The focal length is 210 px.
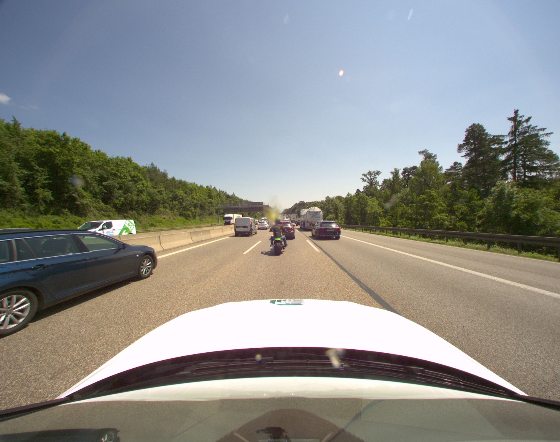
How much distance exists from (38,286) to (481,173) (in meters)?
58.4

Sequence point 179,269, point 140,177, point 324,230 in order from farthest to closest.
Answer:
point 140,177 > point 324,230 > point 179,269

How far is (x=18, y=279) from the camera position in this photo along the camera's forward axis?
3013 mm

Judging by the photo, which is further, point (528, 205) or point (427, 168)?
point (427, 168)

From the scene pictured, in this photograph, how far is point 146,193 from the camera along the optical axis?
53.5 metres

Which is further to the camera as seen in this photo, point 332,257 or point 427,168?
point 427,168

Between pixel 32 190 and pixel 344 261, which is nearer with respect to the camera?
pixel 344 261

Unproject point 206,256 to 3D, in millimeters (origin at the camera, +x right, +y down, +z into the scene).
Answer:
(-3393, 1585, 9164)

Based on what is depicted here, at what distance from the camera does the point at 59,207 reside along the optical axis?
33.2 metres

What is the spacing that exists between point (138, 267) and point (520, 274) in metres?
9.99

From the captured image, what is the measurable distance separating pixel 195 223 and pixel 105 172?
32.1 metres

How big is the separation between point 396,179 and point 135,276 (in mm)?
62756

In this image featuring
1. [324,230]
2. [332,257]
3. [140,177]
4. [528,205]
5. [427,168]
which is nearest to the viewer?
[332,257]

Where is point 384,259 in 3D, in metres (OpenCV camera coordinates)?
(3.77, 1.47, 7.88)

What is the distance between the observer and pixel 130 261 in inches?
206

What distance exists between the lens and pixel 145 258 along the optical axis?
221 inches

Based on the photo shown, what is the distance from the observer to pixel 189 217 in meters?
75.3

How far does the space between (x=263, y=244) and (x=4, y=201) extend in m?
38.1

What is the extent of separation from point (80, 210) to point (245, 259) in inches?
1740

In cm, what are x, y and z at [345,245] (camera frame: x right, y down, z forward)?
(355, 148, 1212)

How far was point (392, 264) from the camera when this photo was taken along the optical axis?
6977 mm

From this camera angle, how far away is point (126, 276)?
4.95 m

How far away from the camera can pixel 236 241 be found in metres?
15.3
